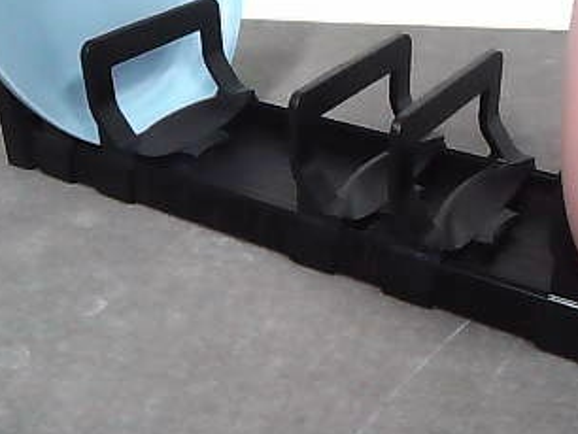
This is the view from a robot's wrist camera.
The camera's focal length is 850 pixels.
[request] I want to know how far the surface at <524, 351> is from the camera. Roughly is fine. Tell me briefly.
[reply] Its depth is about 335 mm.
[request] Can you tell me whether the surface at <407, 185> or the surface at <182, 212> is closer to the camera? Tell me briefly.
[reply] Closer: the surface at <407, 185>
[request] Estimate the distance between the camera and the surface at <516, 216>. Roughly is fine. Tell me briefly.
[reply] About 413 mm from the camera.
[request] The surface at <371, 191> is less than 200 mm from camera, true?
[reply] No.
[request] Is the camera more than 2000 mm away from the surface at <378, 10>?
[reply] No.
